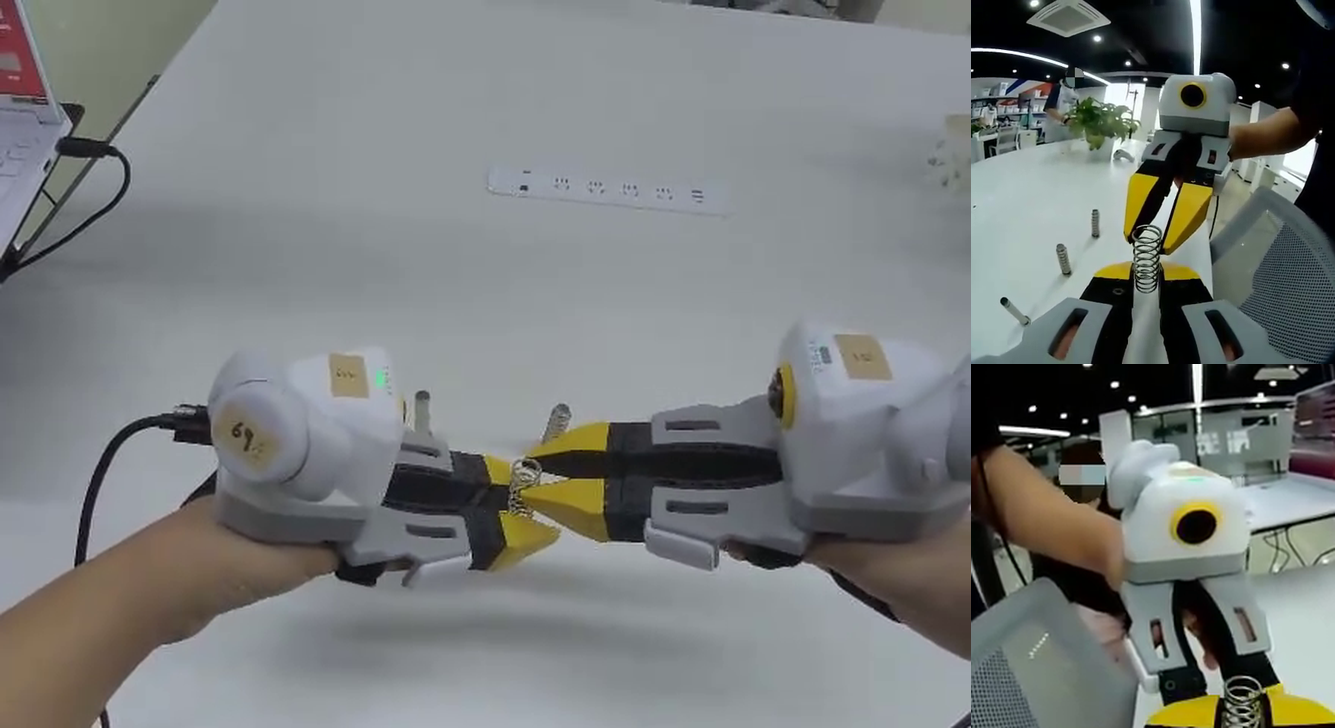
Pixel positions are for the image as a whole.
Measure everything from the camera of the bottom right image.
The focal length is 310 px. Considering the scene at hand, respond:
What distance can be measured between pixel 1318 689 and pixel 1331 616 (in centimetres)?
16.2

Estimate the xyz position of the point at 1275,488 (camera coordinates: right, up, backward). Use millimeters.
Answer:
(276, 137, -654)

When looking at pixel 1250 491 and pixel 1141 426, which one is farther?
pixel 1141 426

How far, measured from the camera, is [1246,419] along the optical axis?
17.309 feet

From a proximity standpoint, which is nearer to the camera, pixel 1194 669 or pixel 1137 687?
pixel 1194 669

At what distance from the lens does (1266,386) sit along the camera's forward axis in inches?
199.79

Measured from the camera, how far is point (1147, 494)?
16.2cm

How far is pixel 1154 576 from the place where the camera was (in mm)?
182

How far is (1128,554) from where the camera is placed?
177 mm

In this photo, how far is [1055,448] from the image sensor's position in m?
5.885

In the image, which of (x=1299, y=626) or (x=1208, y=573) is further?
(x=1299, y=626)

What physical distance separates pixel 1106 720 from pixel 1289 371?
18.922 feet

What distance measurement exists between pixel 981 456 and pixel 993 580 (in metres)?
2.472

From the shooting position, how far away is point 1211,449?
561.0 centimetres

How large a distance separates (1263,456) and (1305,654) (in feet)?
18.395

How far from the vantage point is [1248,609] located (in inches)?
6.89

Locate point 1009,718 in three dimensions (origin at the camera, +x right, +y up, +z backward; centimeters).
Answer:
(-12.7, -13.2, -20.0)
